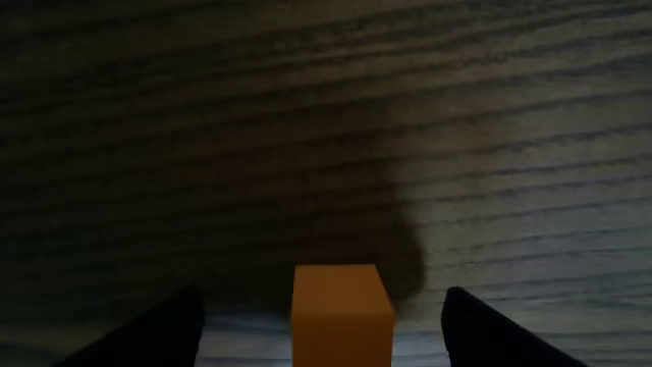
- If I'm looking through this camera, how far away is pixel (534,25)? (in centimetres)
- 9.9 centimetres
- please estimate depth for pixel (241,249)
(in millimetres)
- 107 millimetres
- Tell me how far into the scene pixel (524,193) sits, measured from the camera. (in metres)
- 0.108 metres
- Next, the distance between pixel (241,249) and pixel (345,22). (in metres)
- 0.077 metres
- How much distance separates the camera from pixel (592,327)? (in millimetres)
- 118 millimetres
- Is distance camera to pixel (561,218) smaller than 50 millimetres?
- no
